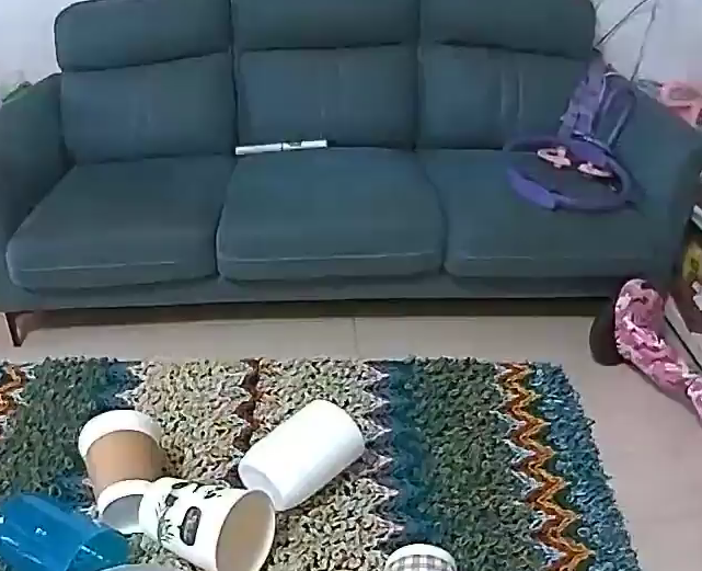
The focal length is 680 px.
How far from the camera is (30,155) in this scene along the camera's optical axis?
6.089ft

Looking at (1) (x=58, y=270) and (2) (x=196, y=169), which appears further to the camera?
(2) (x=196, y=169)

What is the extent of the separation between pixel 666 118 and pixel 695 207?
264 millimetres

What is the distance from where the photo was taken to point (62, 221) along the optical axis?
175.7 cm

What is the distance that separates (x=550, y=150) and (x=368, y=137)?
0.569m

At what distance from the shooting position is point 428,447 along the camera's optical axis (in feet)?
1.973

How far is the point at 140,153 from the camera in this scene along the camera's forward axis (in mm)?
2112

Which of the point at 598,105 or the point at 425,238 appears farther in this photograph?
the point at 598,105

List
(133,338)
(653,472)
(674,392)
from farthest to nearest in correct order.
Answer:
(133,338)
(674,392)
(653,472)

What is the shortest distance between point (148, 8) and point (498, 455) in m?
1.911

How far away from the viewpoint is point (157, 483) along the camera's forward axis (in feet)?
1.582

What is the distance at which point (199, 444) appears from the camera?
0.597 meters

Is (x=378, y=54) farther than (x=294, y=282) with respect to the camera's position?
Yes

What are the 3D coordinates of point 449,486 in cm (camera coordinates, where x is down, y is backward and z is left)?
(17.0, -56.1, -8.6)

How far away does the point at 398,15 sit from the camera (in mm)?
2032

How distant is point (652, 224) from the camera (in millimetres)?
1725

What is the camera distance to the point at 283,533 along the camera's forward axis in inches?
20.04

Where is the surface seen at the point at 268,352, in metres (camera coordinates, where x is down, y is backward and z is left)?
(0.170, -1.718, 0.209)

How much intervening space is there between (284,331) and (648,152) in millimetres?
1145

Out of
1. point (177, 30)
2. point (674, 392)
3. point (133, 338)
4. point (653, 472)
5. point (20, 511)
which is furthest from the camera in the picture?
point (177, 30)

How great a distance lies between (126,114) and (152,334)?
0.773 meters

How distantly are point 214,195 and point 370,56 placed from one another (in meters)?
0.684

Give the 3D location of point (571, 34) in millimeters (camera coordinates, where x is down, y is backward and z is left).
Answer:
(-861, -2071, -724)
